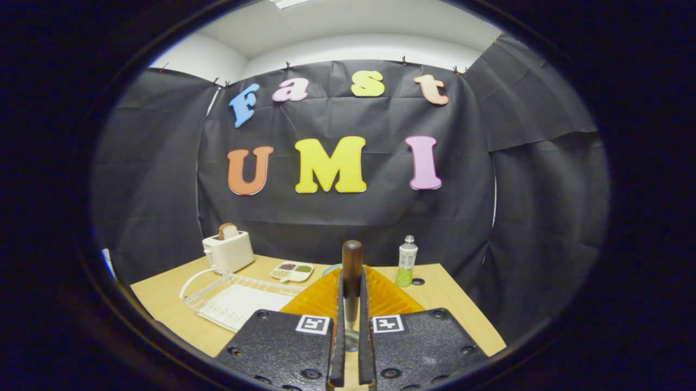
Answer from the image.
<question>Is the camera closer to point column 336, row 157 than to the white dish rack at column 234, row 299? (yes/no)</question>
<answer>No.</answer>
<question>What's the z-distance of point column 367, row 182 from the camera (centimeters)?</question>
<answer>78.9 centimeters.</answer>
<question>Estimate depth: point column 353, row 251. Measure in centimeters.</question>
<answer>11.4 centimeters.</answer>
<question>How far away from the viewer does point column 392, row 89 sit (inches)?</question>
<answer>29.3 inches.</answer>
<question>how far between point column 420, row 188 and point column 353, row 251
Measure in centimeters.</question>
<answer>73.1 centimeters.</answer>
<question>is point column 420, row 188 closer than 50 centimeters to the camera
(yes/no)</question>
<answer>No.</answer>
